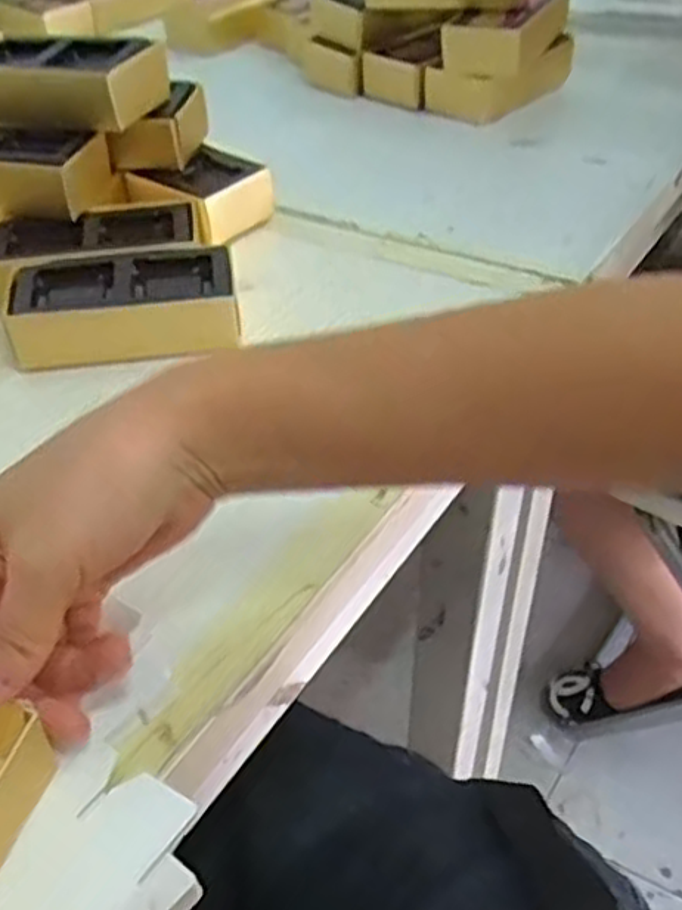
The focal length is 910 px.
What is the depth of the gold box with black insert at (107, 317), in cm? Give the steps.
Opposite edges: (3, 320), (236, 298)
True size ≈ 11.9 cm
Size in pixels = sqrt((236 - 3)^2 + (320 - 298)^2) = 234 px
Distance from the camera = focal length * true size / size in pixels = 910 * 11.9 / 234 = 46.3 cm
